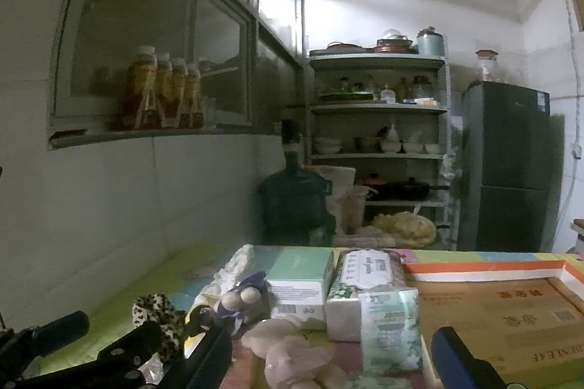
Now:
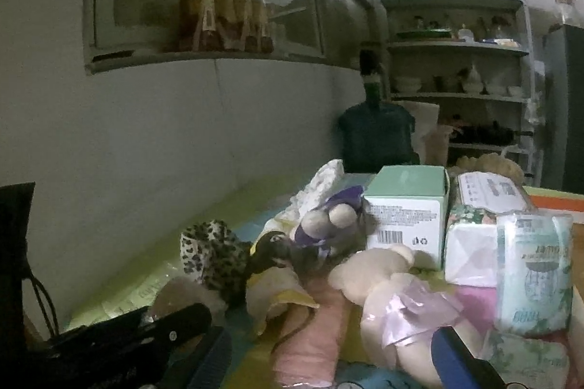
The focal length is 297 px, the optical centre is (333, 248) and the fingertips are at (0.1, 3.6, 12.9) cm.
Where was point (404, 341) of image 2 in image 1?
[290, 382]
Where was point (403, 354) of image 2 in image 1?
out of view
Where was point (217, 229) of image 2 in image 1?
[160, 301]
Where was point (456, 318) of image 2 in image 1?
[324, 365]
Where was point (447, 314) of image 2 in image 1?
[318, 363]
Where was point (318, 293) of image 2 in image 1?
[235, 350]
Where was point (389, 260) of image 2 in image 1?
[282, 327]
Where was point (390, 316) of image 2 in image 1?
[281, 365]
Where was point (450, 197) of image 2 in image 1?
[333, 276]
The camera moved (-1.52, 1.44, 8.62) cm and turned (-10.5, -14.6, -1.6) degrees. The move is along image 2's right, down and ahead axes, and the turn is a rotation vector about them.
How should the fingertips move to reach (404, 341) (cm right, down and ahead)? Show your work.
In image 1: (290, 382)
Lens distortion: too large to triangulate
Estimated depth ≈ 14.0 cm
Right of the camera ≈ 3.5 cm
Down from the camera ≈ 4.6 cm
Offset = (right, down, depth) - fingertips = (3.5, 4.6, 14.0) - (0.1, 3.6, 12.9) = (3.4, 1.0, 1.1) cm
Between the fingers? maybe
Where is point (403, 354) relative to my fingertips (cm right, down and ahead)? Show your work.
In image 1: out of view, so can't triangulate
Estimated depth ≈ 14.1 cm
Right of the camera ≈ 3.6 cm
Down from the camera ≈ 5.4 cm
Offset = (right, down, depth) - fingertips = (3.6, 5.4, 14.1) - (0.1, 3.6, 12.9) = (3.5, 1.8, 1.2) cm
Between the fingers? no
